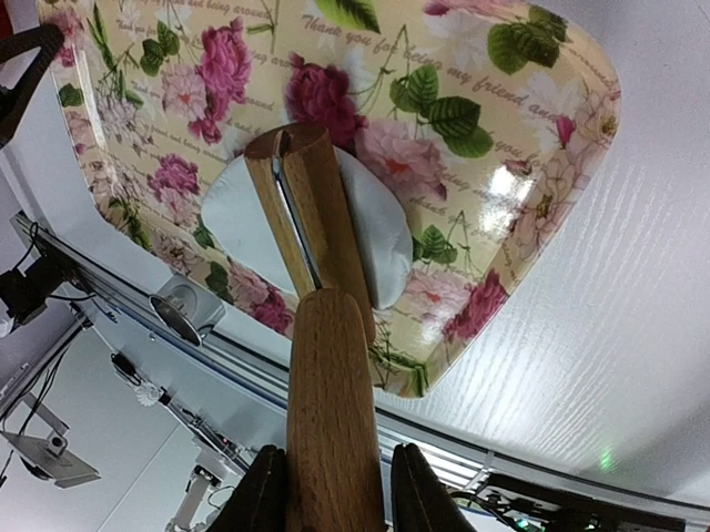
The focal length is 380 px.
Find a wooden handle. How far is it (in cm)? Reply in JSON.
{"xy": [334, 451], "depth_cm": 8.4}
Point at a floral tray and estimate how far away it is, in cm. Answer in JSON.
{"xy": [477, 104], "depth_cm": 10.4}
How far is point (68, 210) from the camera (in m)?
0.38
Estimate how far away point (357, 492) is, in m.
0.08
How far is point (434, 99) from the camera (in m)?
0.11
